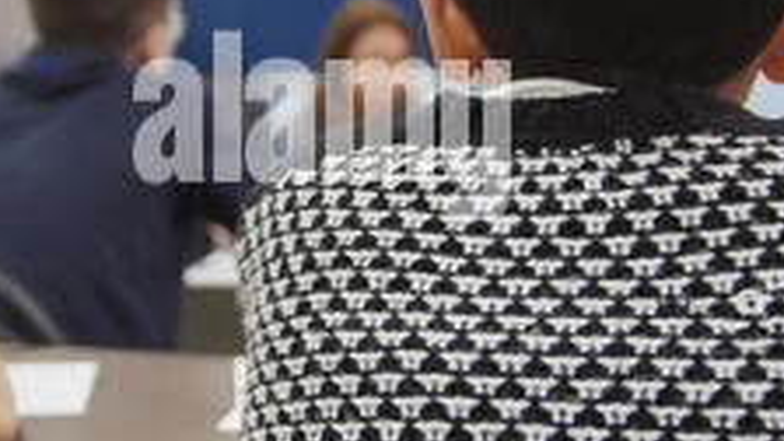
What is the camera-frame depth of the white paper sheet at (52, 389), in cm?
102.3
